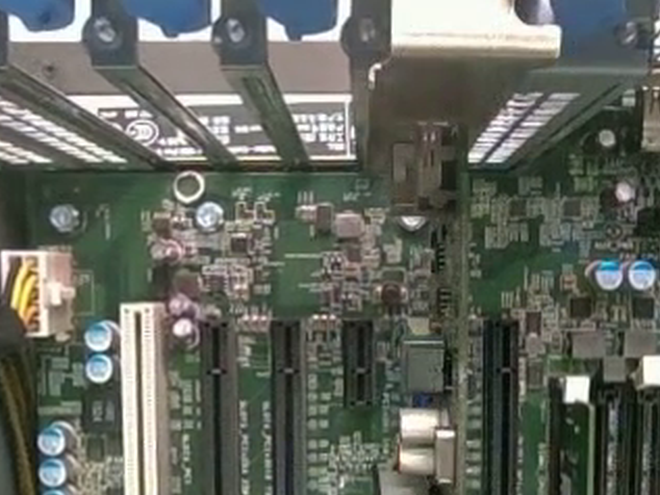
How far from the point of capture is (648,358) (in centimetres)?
21.7

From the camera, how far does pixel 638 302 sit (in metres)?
0.235

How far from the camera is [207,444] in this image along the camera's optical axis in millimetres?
234

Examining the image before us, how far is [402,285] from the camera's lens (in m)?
0.239

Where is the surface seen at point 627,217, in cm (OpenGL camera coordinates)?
(8.7, 0.9, -23.7)

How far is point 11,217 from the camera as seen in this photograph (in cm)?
24.6

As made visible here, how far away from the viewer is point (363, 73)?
0.466ft

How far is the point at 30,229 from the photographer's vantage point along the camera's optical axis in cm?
24.6

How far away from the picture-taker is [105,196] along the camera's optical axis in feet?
0.803

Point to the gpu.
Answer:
[419,469]

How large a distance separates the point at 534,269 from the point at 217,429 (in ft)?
0.340

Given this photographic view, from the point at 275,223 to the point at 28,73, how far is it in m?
0.106

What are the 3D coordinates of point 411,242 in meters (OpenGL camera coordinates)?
(0.024, 0.001, -0.240)

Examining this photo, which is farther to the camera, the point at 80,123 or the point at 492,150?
the point at 492,150

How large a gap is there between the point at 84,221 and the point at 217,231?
3.9cm

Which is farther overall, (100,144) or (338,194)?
(338,194)

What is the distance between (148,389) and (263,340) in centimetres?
3.6
